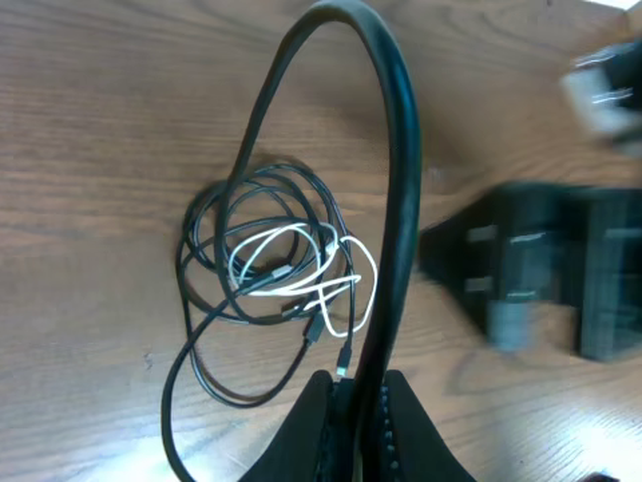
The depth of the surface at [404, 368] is 47.0 cm.
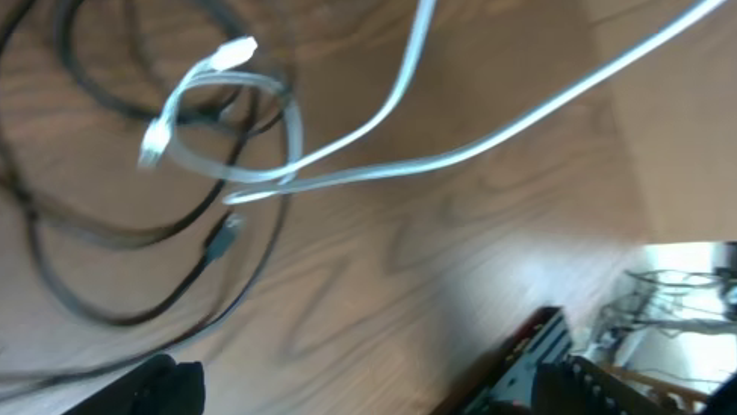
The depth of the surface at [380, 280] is 48.7 cm.
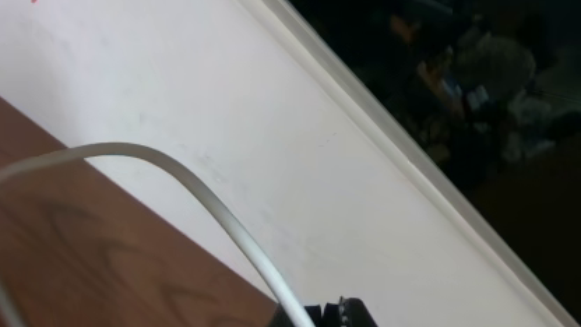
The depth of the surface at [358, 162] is 61.3 cm.
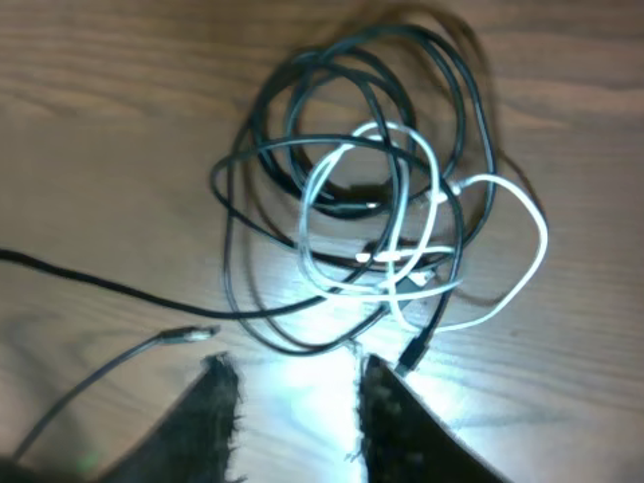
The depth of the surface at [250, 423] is 35.8 cm.
